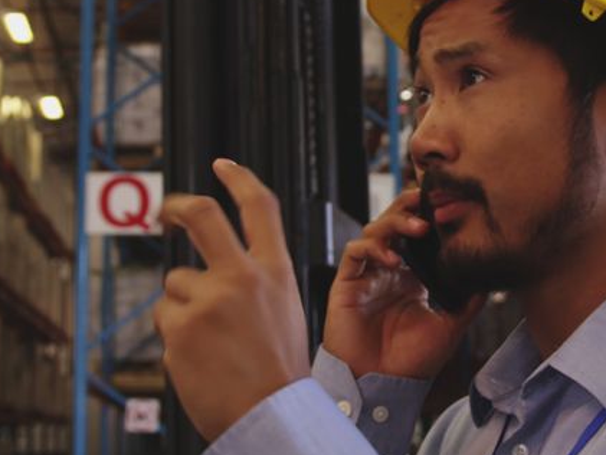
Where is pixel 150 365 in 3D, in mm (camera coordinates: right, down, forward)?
(-981, 895, 8596)

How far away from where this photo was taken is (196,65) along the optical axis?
264cm

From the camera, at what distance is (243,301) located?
103cm

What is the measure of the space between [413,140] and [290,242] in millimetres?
1264

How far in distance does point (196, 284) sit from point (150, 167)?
8.52 meters

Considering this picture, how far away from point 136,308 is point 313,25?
17.3 ft

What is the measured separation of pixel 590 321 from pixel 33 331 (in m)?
17.3

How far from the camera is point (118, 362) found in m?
8.64

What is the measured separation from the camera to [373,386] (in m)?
1.56

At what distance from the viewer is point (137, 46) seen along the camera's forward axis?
9.90 metres

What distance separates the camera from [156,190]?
22.8ft

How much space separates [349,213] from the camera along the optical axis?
10.5 feet

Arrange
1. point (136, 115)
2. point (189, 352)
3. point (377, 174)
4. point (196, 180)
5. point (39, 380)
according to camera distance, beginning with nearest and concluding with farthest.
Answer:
point (189, 352)
point (196, 180)
point (377, 174)
point (136, 115)
point (39, 380)

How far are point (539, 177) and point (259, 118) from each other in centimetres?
130

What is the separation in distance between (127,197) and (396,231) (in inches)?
213

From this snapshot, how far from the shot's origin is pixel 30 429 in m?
20.1

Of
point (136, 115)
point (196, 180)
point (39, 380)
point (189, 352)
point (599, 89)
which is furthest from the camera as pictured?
point (39, 380)

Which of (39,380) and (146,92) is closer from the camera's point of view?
(146,92)

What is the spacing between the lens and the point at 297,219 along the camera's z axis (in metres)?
2.68

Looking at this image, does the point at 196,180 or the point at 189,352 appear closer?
the point at 189,352

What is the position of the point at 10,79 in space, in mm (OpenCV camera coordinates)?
(-5104, -2621, 23404)

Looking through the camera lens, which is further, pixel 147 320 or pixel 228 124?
pixel 147 320

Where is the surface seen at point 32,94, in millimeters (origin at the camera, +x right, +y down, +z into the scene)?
(-5080, -2544, 25110)
